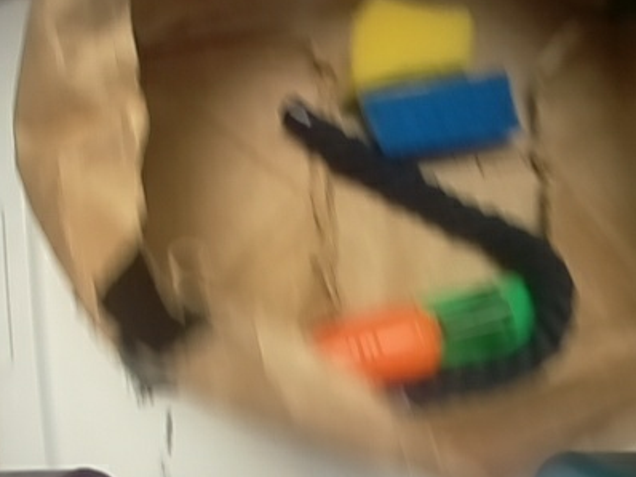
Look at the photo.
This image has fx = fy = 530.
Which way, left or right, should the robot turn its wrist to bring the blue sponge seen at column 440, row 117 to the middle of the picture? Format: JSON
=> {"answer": "right"}
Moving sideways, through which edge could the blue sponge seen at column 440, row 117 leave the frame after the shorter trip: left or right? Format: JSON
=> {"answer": "right"}
